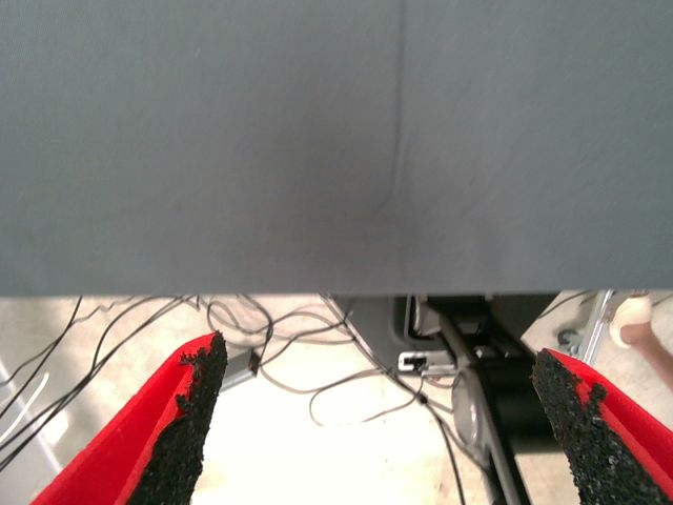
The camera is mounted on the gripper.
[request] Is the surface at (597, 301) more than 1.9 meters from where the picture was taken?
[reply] no
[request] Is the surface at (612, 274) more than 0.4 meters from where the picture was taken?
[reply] no
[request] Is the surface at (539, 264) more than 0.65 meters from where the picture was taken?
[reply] no
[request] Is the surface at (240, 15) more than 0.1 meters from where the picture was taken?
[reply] yes
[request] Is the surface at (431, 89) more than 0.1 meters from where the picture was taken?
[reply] yes
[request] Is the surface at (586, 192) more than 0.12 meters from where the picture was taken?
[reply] yes
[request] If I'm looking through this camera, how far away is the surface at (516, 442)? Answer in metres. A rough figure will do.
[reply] roughly 0.52 meters
